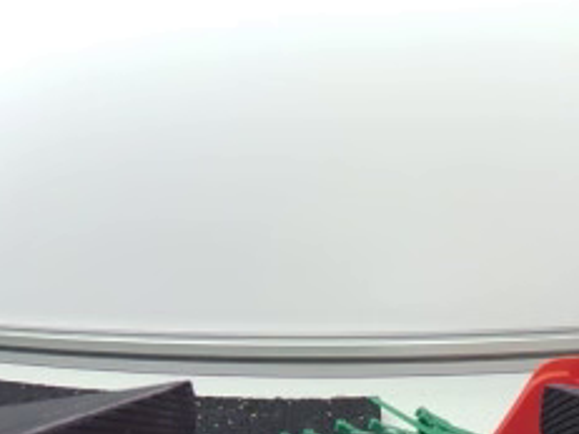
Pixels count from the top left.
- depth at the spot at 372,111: 60 centimetres.
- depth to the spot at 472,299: 61 centimetres.
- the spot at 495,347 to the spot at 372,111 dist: 29 centimetres.
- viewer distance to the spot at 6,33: 65 centimetres.
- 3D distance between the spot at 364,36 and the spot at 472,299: 32 centimetres.
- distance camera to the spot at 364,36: 59 centimetres.
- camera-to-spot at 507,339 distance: 58 centimetres.
